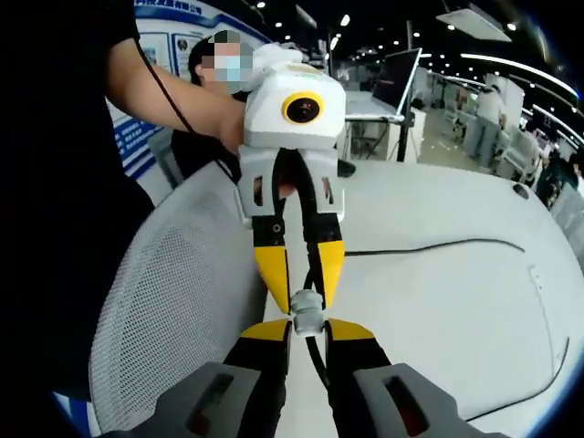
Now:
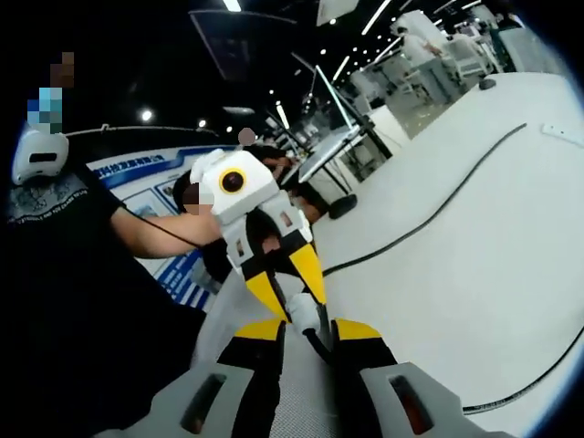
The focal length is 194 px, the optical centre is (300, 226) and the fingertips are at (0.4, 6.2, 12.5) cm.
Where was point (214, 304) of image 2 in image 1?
[168, 199]
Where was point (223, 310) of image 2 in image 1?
[173, 209]
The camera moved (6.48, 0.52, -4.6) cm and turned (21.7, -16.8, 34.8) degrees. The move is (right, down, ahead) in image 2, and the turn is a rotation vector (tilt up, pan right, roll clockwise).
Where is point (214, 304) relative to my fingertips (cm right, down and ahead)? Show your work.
In image 1: (168, 199)
Lens distortion: too large to triangulate
Depth: about 27.7 cm
Right of the camera: about -14.0 cm
Down from the camera: about 12.7 cm
From the fingertips = (right, down, depth) - fingertips = (-14.0, 12.7, 27.7) - (0.4, 6.2, 12.5) = (-14.4, 6.5, 15.2) cm
Would closing now pinch that exact spot? no
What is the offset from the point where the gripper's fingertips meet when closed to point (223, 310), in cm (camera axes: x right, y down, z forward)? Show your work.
In image 1: (173, 209)
Lens distortion: too large to triangulate
Depth: about 27.5 cm
Right of the camera: about -12.6 cm
Down from the camera: about 13.6 cm
From the fingertips = (right, down, depth) - fingertips = (-12.6, 13.6, 27.5) - (0.4, 6.2, 12.5) = (-13.0, 7.4, 15.0) cm
Would closing now pinch that exact spot? no
